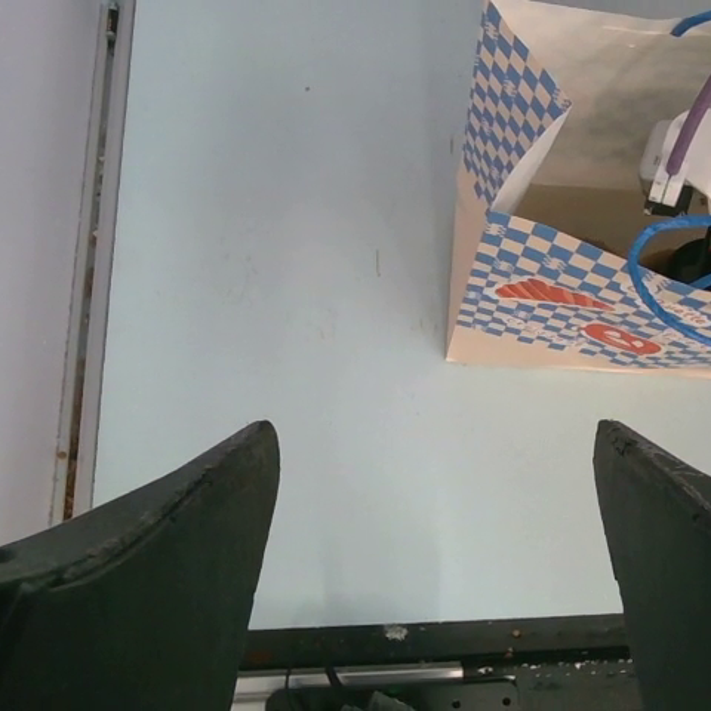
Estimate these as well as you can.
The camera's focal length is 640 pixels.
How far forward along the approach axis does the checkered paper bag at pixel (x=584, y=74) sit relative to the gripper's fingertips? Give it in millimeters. ~309 mm
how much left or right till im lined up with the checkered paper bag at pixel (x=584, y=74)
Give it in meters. 0.092 m to the right
